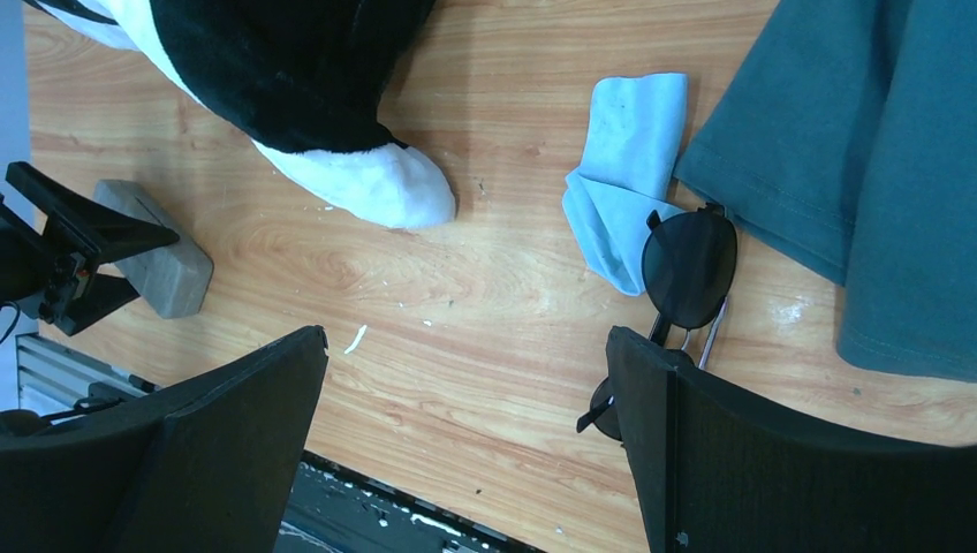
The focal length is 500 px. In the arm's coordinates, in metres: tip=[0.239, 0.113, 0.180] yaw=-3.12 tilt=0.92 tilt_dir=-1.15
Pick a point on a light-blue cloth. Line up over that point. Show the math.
Light-blue cloth: at (619, 179)
Going straight down, the gripper lands at: (603, 295)
Offset right in the picture ≈ 0.011 m
Offset up in the picture ≈ 0.067 m
Picture right, in the arm's axes = (cos(yaw), sin(yaw)) = (cos(-3.12), sin(-3.12)) = (-1.000, -0.022)
Picture up, in the arm's axes = (-sin(yaw), cos(yaw)) = (0.022, -1.000)
Move = offset right × picture right + offset up × picture up = 0.011 × (-1.000, -0.022) + 0.067 × (0.022, -1.000) = (-0.010, -0.067) m
Target = tip + move = (0.239, 0.113) + (-0.010, -0.067) = (0.229, 0.046) m
Length of the move = √((-0.010)² + (-0.067)²) = 0.068 m
Lined up before moving (within 0.02 m)? 0.068 ≥ 0.02, so no
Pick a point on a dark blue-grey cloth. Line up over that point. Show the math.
Dark blue-grey cloth: at (832, 150)
Going straight down, the gripper lands at: (603, 295)
Offset right in the picture ≈ 0.111 m
Offset up in the picture ≈ 0.075 m
Picture right, in the arm's axes = (cos(yaw), sin(yaw)) = (cos(-3.12), sin(-3.12)) = (-1.000, -0.022)
Picture up, in the arm's axes = (-sin(yaw), cos(yaw)) = (0.022, -1.000)
Move = offset right × picture right + offset up × picture up = 0.111 × (-1.000, -0.022) + 0.075 × (0.022, -1.000) = (-0.109, -0.077) m
Target = tip + move = (0.239, 0.113) + (-0.109, -0.077) = (0.130, 0.036) m
Length of the move = √((-0.109)² + (-0.077)²) = 0.133 m
Lined up before moving (within 0.02 m)? 0.133 ≥ 0.02, so no
